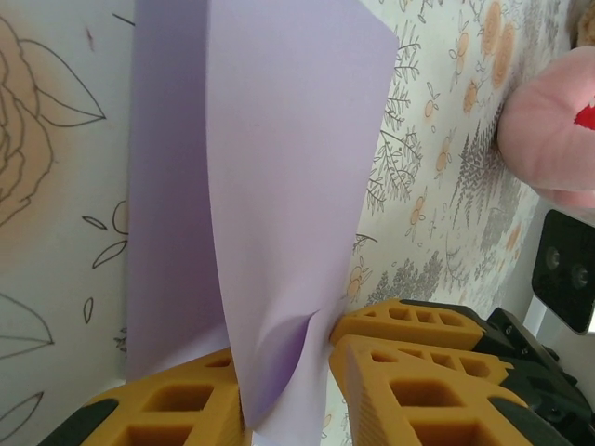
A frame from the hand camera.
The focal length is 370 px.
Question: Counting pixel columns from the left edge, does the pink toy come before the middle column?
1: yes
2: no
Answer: 2: no

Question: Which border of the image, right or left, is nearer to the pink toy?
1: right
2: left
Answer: 1: right

